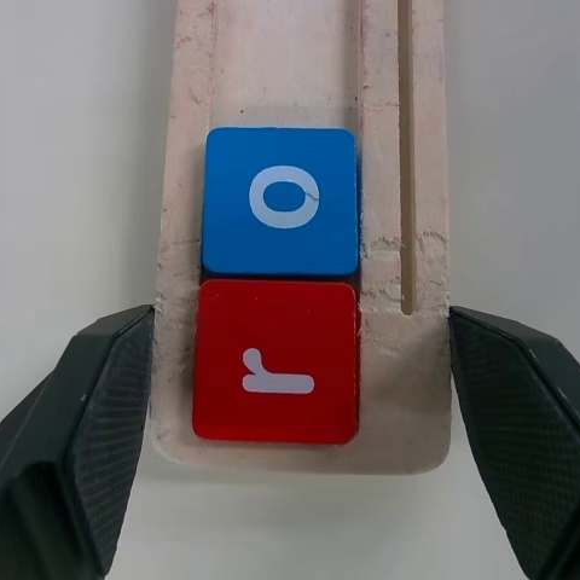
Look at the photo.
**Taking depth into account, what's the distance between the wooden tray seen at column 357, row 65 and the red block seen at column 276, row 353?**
It comes to 6.9 cm.

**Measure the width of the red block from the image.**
3.1 cm, roughly.

